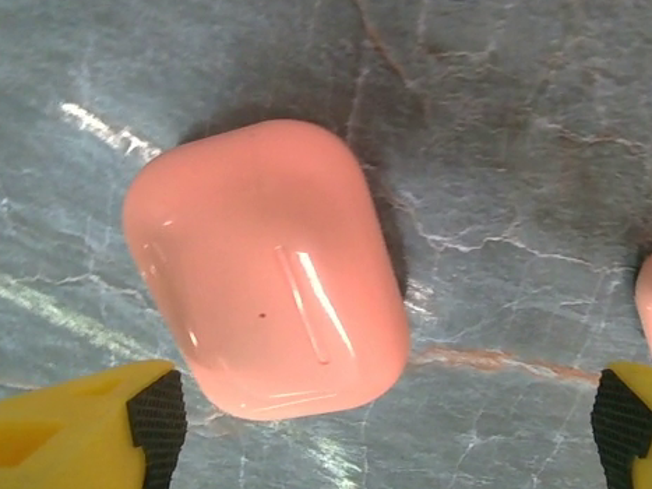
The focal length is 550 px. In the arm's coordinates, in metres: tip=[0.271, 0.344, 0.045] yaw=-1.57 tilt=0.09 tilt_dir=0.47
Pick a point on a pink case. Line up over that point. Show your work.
Pink case: at (265, 270)
Where the gripper would land: (390, 353)
Gap right in the picture ≈ -0.021 m
Gap up in the picture ≈ 0.019 m
Picture right, in the arm's axes = (cos(yaw), sin(yaw)) = (cos(-1.57), sin(-1.57)) = (0.001, -1.000)
Picture up, in the arm's axes = (-sin(yaw), cos(yaw)) = (1.000, 0.001)
Move = gap right × picture right + gap up × picture up = -0.021 × (0.001, -1.000) + 0.019 × (1.000, 0.001) = (0.019, 0.021) m
Target = tip + move = (0.271, 0.344) + (0.019, 0.021) = (0.290, 0.365) m
Length of the move = √(0.019² + 0.021²) = 0.028 m
Already lined up (within 0.02 m)? 0.028 ≥ 0.02, so no
